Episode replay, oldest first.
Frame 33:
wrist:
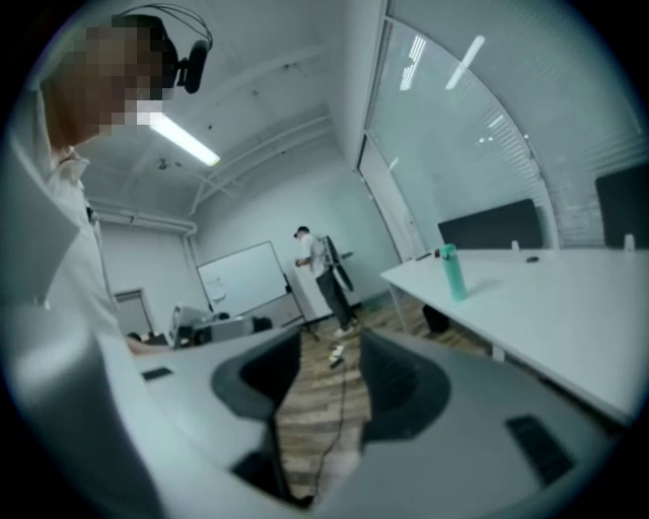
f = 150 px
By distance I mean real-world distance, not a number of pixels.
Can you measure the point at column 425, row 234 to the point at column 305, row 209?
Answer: 2.11 meters
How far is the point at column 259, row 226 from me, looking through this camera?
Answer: 2.93 meters
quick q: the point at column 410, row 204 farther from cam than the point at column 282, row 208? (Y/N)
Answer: N
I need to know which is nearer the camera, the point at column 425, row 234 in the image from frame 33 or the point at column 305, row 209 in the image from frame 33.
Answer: the point at column 425, row 234 in the image from frame 33
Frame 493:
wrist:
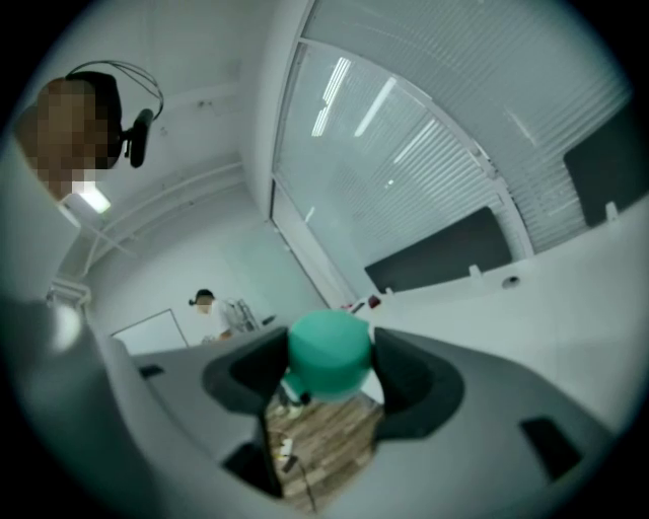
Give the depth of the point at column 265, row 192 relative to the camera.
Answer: 2.00 meters
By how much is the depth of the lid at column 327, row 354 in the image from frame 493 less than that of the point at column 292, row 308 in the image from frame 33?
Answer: 2.76 meters
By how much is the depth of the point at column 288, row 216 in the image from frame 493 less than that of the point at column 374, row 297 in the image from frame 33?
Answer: 0.55 meters
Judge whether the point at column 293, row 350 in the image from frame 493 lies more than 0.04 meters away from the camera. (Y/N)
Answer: Y
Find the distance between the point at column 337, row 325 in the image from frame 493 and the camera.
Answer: 0.10 meters
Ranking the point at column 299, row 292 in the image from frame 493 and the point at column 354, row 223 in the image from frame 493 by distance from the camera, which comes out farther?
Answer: the point at column 299, row 292 in the image from frame 493
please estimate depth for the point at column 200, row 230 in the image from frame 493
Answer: 2.15 meters
